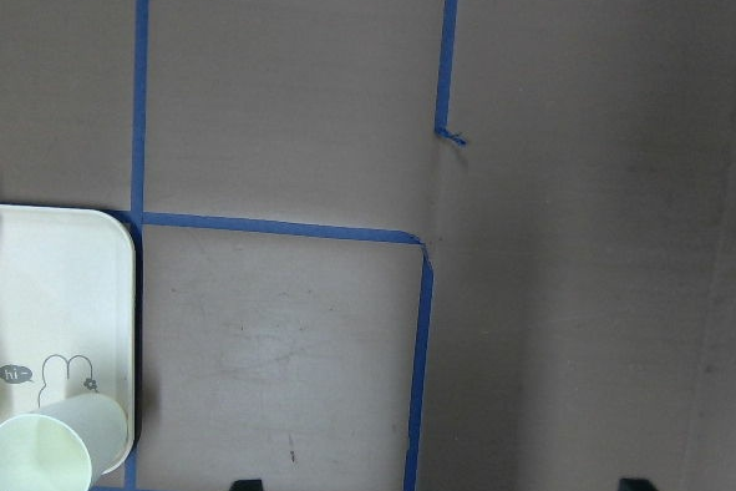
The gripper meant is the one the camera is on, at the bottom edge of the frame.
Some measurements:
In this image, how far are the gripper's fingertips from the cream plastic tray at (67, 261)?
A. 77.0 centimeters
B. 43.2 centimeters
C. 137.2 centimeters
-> B
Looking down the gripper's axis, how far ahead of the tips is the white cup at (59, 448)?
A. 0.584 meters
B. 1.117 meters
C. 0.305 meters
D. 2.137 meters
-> C
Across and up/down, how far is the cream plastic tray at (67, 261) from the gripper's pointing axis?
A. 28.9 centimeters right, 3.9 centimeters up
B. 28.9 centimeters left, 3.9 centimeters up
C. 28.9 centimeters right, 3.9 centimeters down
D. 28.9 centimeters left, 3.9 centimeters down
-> B
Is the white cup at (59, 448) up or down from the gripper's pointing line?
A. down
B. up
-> A
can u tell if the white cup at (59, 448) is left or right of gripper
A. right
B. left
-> B
